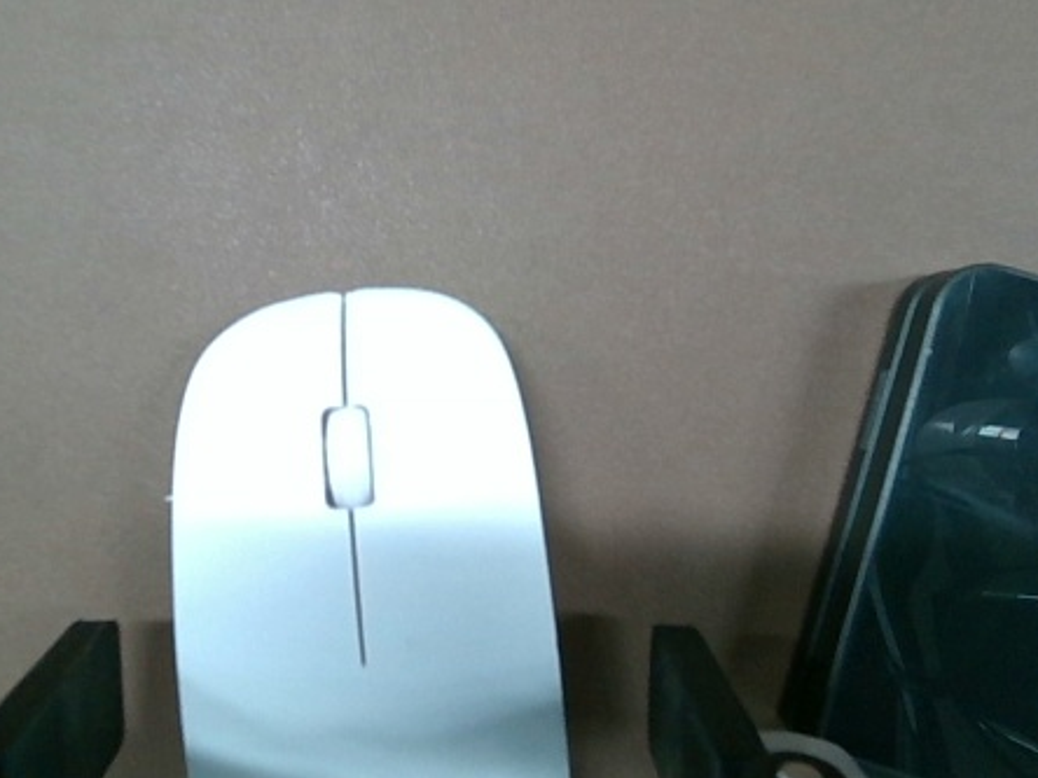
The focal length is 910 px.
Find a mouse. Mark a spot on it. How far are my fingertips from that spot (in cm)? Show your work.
Where the fingertips would meet: pixel (387, 646), depth ≈ 16.4 cm
Mouse: pixel (368, 615), depth ≈ 13.2 cm
Forward = object depth − fingertip depth = 13.2 − 16.4 = -3.2 cm
Right of the fingertips ≈ -0.1 cm
Down from the fingertips ≈ -1.7 cm
Total distance = √(forward² + right² + down²) = √((-3.2)² + (-0.1)² + (-1.7)²) = 3.6 cm
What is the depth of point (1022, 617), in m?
0.130
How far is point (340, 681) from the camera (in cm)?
13.1
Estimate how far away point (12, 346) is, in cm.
16.2
